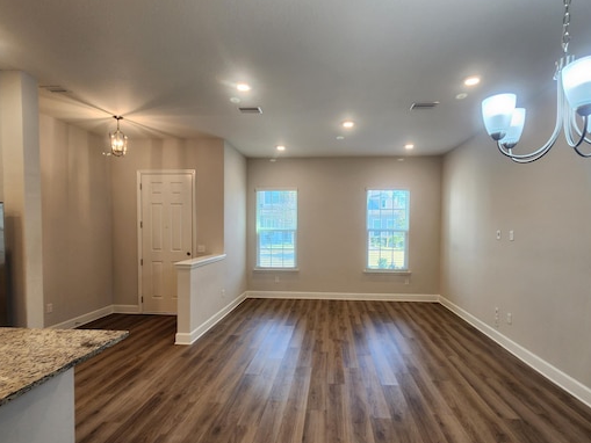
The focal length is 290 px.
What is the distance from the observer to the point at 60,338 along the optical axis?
1490 millimetres

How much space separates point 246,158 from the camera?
599 cm

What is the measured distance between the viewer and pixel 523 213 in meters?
3.15

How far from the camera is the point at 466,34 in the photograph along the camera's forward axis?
2.07m

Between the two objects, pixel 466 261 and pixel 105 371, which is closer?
pixel 105 371

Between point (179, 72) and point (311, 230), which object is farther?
point (311, 230)

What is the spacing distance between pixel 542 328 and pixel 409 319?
74.9 inches

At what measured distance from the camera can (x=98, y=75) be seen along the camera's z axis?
2846 millimetres

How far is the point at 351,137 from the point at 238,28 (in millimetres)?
2695

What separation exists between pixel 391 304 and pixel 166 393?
4134 mm

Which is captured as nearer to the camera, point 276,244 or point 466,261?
point 466,261

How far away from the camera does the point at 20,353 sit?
131 centimetres

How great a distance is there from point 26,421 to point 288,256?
185 inches

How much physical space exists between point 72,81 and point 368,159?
452cm

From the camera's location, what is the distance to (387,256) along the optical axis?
5.69m

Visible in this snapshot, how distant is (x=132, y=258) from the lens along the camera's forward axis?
16.1 feet

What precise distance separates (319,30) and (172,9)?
95cm

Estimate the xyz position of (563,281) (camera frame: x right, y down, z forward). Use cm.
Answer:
(247, 56, 255)

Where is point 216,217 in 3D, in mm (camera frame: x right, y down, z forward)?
(-1232, -45, 4727)

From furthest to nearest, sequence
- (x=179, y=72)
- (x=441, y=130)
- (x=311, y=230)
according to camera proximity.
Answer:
(x=311, y=230) > (x=441, y=130) > (x=179, y=72)

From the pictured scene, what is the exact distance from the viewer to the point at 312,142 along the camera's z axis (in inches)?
188

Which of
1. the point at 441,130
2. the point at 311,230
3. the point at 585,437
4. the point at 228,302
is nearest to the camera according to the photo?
the point at 585,437

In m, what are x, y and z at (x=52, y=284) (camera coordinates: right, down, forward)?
(-3.18, 0.85, 3.99)
